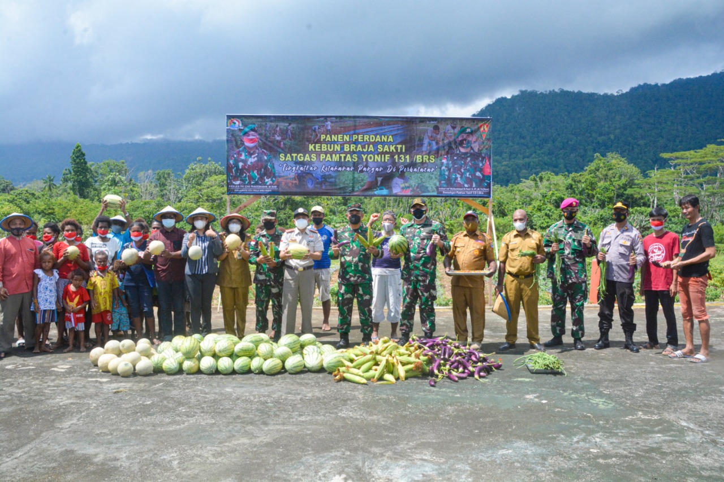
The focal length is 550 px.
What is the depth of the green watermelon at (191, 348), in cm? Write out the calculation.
Opposite edges: (189, 336), (189, 358)
True size ≈ 29.1 cm
Size in pixels = 358 - 336 = 22 px
Distance = focal length × true size / size in pixels = 550 × 29.1 / 22 = 727.5 cm
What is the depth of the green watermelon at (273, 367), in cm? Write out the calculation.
Opposite edges: (262, 366), (283, 366)
True size ≈ 27.0 cm
Size in pixels = 283 - 262 = 21 px
Distance = focal length × true size / size in pixels = 550 × 27.0 / 21 = 707.1 cm
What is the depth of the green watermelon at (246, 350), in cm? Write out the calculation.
Opposite edges: (233, 349), (256, 349)
True size ≈ 29.7 cm
Size in pixels = 256 - 233 = 23 px
Distance = focal length × true size / size in pixels = 550 × 29.7 / 23 = 710.2 cm
